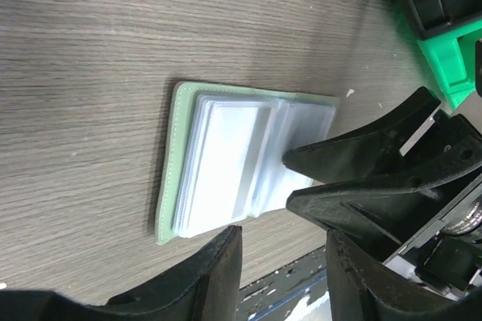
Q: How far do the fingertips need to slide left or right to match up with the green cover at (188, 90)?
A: 2.0 inches left
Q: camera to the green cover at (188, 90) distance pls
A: Roughly 7.4 inches
